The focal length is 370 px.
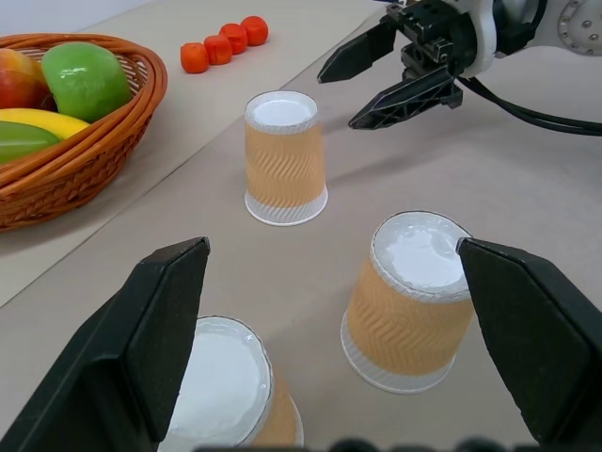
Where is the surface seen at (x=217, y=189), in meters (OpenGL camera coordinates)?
(-0.074, 0.033, -0.327)

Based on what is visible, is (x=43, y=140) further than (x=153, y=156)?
No

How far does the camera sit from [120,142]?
0.284 meters

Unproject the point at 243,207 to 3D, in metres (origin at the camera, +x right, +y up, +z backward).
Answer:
(-0.050, 0.016, -0.313)

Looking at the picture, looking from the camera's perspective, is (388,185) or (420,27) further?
(388,185)

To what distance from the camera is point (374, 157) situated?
357mm

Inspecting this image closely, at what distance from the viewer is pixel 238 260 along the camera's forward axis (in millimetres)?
274

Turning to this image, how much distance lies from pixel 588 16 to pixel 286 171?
227 millimetres

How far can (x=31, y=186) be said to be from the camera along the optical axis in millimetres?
235

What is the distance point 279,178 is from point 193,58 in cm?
28.6

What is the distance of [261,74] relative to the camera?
478mm

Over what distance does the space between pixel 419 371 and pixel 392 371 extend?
14 millimetres

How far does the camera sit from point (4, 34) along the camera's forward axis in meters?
0.503

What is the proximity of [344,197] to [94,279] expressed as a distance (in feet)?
0.668

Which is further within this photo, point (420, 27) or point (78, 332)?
point (420, 27)

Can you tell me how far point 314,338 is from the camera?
0.231 m

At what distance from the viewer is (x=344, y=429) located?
197 millimetres

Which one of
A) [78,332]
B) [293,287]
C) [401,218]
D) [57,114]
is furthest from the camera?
[57,114]

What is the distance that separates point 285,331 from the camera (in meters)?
0.235

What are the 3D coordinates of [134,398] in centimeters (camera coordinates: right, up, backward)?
(-2.8, -2.9, -6.2)

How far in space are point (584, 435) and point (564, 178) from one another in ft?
1.144

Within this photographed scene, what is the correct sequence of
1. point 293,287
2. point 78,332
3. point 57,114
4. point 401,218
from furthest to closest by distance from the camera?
1. point 57,114
2. point 293,287
3. point 401,218
4. point 78,332

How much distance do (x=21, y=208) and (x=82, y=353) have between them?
0.266m
